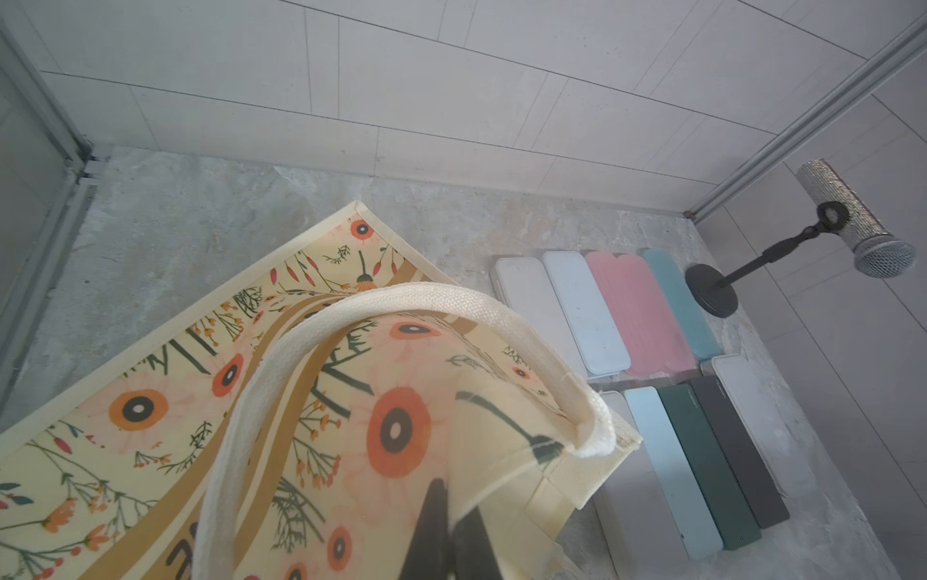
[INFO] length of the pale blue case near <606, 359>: 7.9 inches
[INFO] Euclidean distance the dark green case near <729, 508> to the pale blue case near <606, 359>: 9.4 inches
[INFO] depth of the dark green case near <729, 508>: 17.2 inches
